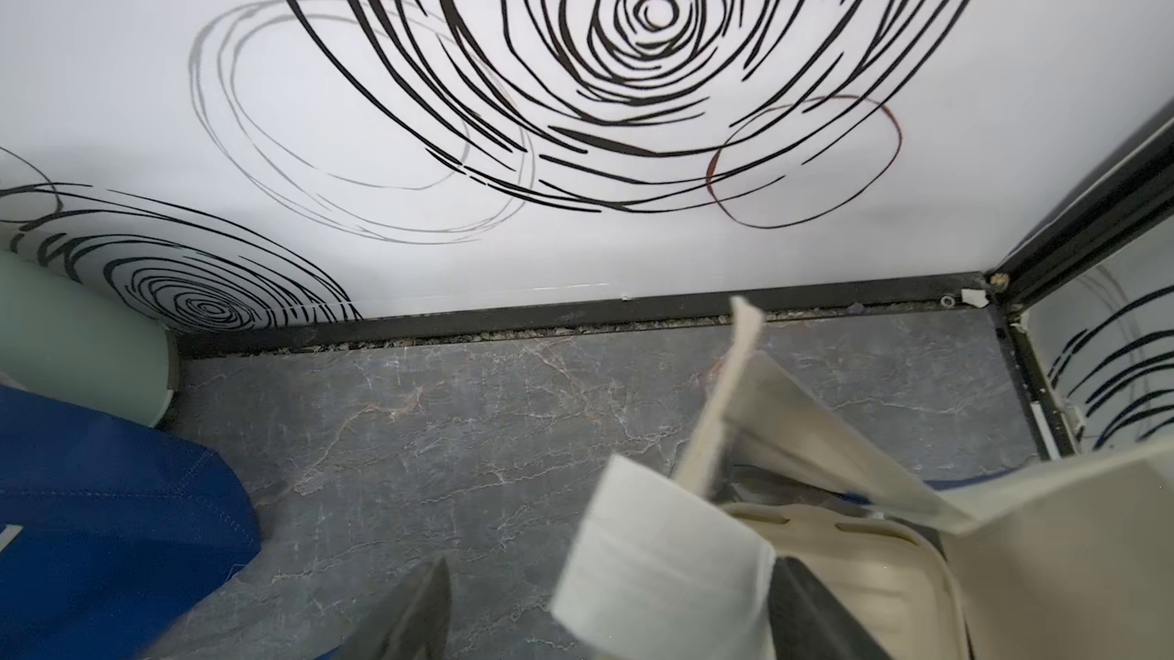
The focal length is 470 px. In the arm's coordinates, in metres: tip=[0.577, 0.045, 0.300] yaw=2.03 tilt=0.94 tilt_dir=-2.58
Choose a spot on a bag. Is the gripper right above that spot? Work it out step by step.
Bag: pixel (105, 517)
Spot straight below the gripper: (665, 573)
Offset right in the picture ≈ -0.350 m
Offset up in the picture ≈ 0.028 m
Picture right, in the arm's axes = (cos(yaw), sin(yaw)) = (cos(2.03), sin(2.03)) = (-0.443, 0.896)
Picture up, in the arm's axes = (-sin(yaw), cos(yaw)) = (-0.896, -0.443)
Move = offset right · picture right + offset up · picture up = -0.350 · (-0.443, 0.896) + 0.028 · (-0.896, -0.443) = (0.130, -0.326) m
Goal = tip + move = (0.577, 0.045) + (0.130, -0.326) = (0.707, -0.281) m
Distance to move = √(0.130² + (-0.326)²) = 0.351 m
Lined up (within 0.02 m)? 0.351 ≥ 0.02, so no
